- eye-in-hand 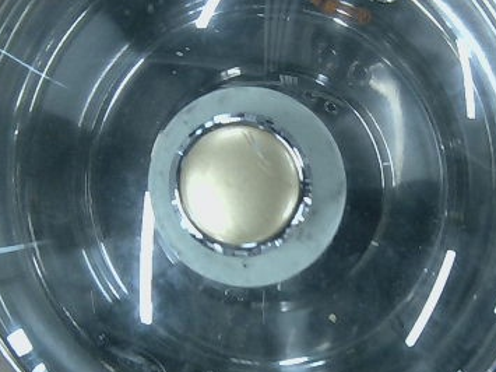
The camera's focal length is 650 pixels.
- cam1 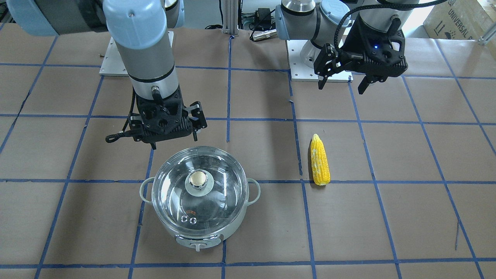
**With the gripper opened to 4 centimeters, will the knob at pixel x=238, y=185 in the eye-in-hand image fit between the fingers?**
no

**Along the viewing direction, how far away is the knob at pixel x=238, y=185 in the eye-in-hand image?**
20.1 centimeters

